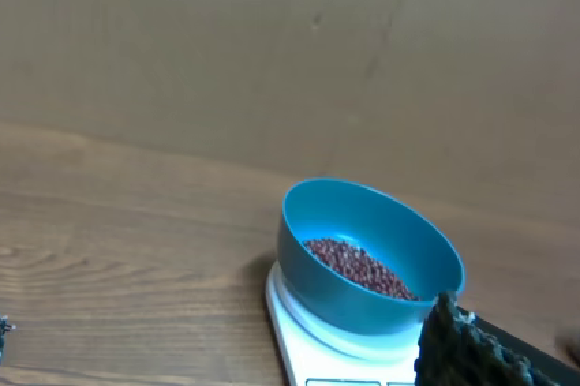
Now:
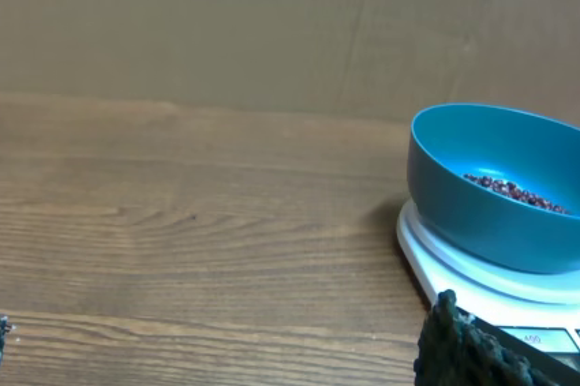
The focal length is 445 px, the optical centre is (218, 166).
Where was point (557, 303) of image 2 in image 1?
[375, 360]
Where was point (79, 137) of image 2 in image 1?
out of view
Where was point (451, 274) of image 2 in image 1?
[300, 331]
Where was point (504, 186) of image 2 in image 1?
[357, 251]
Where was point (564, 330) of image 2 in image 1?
[378, 383]
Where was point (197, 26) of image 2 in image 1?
[111, 68]
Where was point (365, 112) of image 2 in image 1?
[259, 162]
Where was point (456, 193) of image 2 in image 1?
[307, 267]
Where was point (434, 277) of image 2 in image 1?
[287, 332]
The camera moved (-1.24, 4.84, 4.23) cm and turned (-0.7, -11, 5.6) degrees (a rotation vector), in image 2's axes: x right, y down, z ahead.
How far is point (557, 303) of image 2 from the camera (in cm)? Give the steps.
Match in image 1: (375, 360)
Lens distortion: small
With the camera's turn undone = (375, 360) rotated by (0.7, 11, -5.6) degrees = (499, 350)
Disparity in x = 499 − 557 = -58 px
Pixels from centre = 499 − 218 = 281 px
Depth = (focal length × move right − pixels from centre × move ahead) / disparity = (445 × (-1.24) − 281 × 4.23) / (-58) = (-551.8 − 1188.63) / (-58) = -1740.43 / (-58) = 30.0 cm
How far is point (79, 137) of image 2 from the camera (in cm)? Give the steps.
Match in image 1: out of view, so can't triangulate
Estimated depth ≈ 50.6 cm
